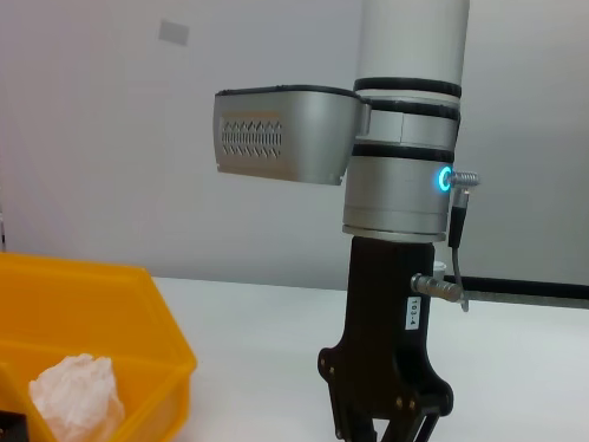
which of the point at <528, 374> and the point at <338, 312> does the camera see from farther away The more distant is the point at <338, 312>.
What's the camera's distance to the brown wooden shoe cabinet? I'd need a view that shows the brown wooden shoe cabinet, and this one doesn't.
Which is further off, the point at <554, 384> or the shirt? No shirt in view, so I can't say.
